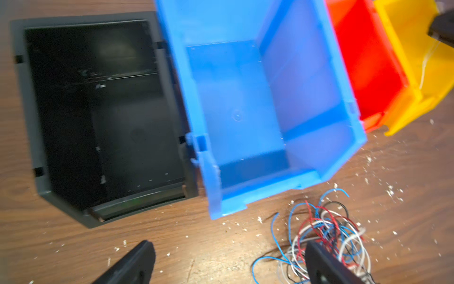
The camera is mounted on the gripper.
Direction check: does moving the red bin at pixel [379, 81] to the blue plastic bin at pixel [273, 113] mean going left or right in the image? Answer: left
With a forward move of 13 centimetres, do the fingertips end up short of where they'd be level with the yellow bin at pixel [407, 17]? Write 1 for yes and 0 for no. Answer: 1
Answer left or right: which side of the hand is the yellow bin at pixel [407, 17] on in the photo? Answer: right
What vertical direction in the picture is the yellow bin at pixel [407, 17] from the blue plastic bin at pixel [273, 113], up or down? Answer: up
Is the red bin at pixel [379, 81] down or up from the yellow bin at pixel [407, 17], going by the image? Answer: down
